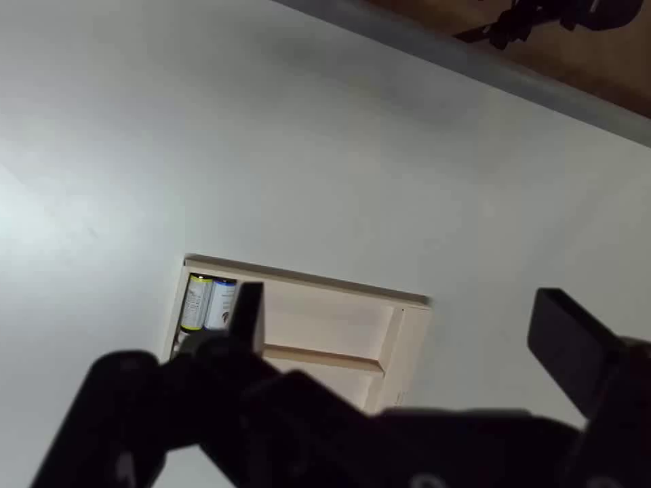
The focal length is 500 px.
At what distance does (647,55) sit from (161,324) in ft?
4.563

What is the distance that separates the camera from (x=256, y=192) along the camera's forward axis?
50.9 centimetres

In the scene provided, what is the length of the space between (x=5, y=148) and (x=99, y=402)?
16.94 inches

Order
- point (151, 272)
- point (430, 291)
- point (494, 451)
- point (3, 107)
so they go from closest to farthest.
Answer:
point (494, 451), point (3, 107), point (151, 272), point (430, 291)

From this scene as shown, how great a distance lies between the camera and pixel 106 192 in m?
0.466

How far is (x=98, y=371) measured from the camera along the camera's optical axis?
0.338 ft

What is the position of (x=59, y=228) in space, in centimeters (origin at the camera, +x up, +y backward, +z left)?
(1.4, -46.1, 25.1)

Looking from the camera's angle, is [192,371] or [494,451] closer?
[494,451]

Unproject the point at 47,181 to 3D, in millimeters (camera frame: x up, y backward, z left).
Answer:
(57, -448, 255)

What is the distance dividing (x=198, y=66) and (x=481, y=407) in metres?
0.544

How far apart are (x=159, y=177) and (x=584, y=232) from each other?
1.714ft

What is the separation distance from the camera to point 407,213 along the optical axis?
1.858ft

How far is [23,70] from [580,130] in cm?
59.5

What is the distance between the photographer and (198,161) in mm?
484

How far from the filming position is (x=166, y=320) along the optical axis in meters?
0.514

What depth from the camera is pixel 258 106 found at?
0.488 metres

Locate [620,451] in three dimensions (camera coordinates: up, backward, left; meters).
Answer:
(-0.032, -0.079, -0.045)

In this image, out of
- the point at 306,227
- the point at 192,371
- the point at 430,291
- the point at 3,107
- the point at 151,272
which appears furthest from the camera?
the point at 430,291

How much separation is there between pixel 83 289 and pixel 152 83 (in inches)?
8.30

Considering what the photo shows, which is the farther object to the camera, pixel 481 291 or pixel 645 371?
pixel 481 291

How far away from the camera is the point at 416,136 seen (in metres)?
0.547

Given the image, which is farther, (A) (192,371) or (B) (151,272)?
(B) (151,272)

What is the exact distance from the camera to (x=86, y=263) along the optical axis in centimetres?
47.6
